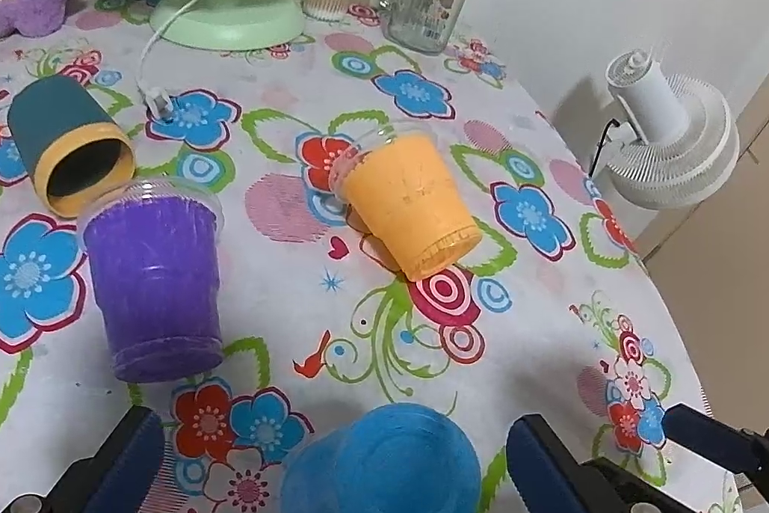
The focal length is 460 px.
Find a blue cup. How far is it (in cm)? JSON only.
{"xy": [386, 490], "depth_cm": 13.6}
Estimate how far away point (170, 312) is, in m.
0.185
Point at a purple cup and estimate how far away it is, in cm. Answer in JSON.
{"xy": [149, 237], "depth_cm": 18.9}
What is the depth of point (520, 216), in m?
0.352
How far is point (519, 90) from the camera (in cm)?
49.8
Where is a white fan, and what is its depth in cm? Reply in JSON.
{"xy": [685, 149], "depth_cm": 57.1}
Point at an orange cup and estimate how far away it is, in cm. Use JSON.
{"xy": [391, 176], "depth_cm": 25.5}
